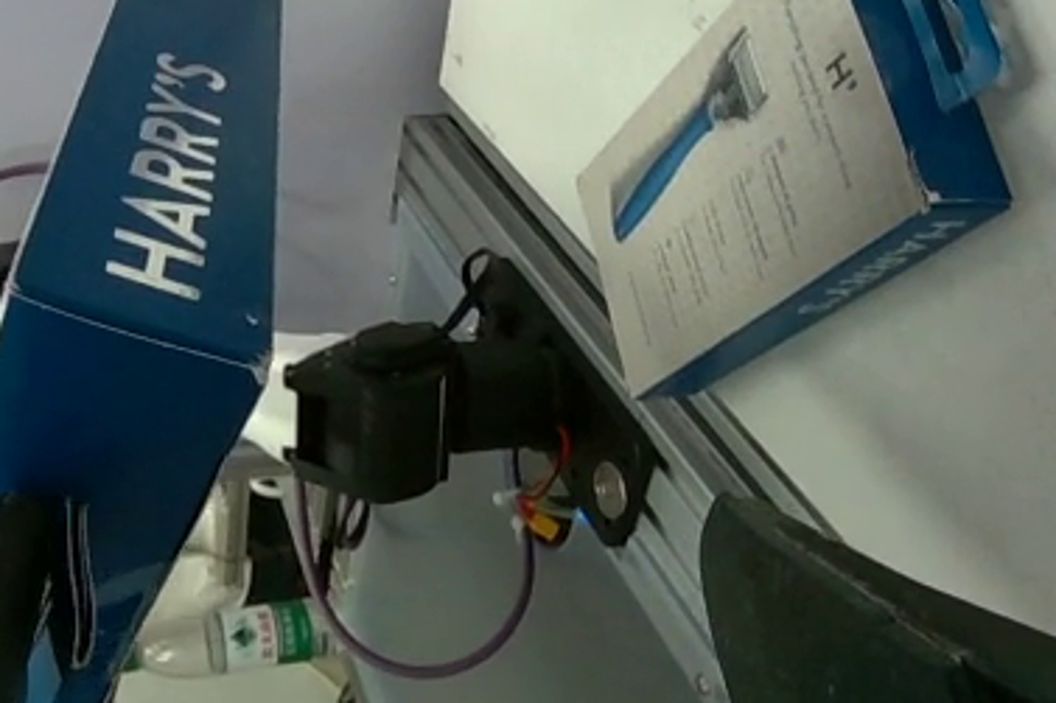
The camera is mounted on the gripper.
The physical width of the flat blue razor pack comes out to 4 inches.
From the lens, the flat blue razor pack is about 15 inches away.
